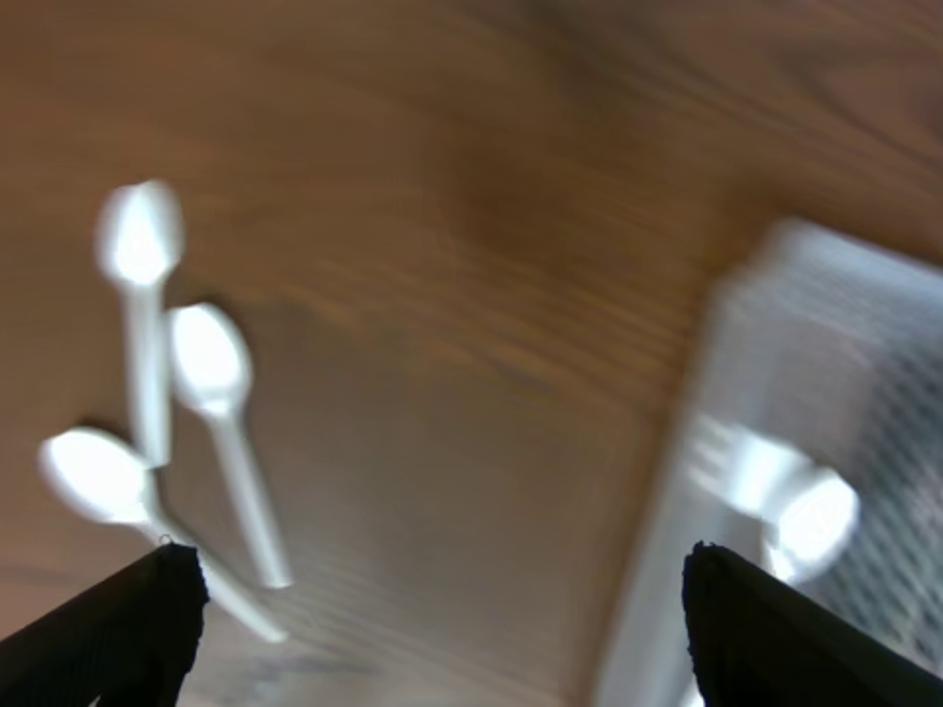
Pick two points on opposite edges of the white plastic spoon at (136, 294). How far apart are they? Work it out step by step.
Real span ≈ 13.8 cm
Edges: (129, 415), (143, 184)
Span in the image = √((143 - 129)² + (415 - 184)²) = 231 px
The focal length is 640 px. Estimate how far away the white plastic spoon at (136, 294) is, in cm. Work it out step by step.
Distance = focal length × real span / span in the image = 640 × 13.8 / 231 = 38.2 cm
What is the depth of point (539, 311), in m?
0.383
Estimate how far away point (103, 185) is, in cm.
38.0
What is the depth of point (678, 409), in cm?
38.2
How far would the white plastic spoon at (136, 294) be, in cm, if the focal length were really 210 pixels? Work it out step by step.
Distance = focal length × real span / span in the image = 210 × 13.8 / 231 = 12.5 cm
